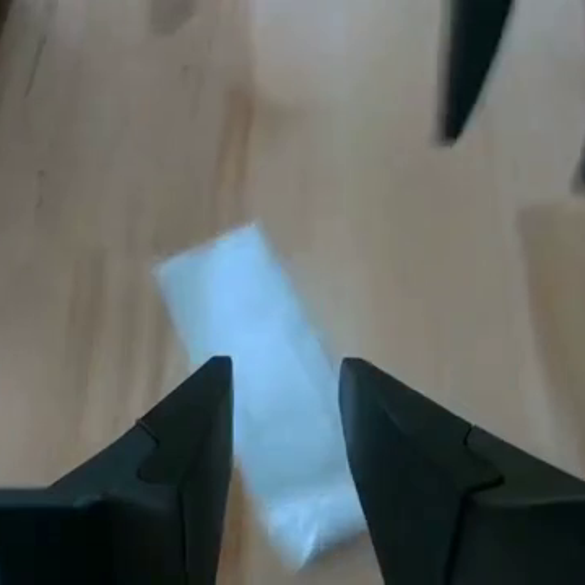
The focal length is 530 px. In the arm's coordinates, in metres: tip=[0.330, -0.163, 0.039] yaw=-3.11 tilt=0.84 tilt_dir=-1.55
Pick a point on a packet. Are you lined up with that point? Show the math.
Packet: at (259, 390)
Spot straight below the gripper: (287, 417)
Gap right in the image ~ -0.007 m
Gap up in the image ~ 0.007 m
Image right, in the arm's axes = (cos(yaw), sin(yaw)) = (cos(-3.11), sin(-3.11)) = (-1.000, -0.032)
Image up, in the arm's axes = (-sin(yaw), cos(yaw)) = (0.032, -1.000)
Move = gap right * image right + gap up * image up = -0.007 * (-1.000, -0.032) + 0.007 * (0.032, -1.000) = (0.007, -0.007) m
Target = tip + move = (0.330, -0.163) + (0.007, -0.007) = (0.337, -0.170) m
Distance to move = sqrt(0.007**2 + (-0.007)**2) = 0.010 m
Lined up (within 0.02 m)? 0.010 < 0.02, so yes
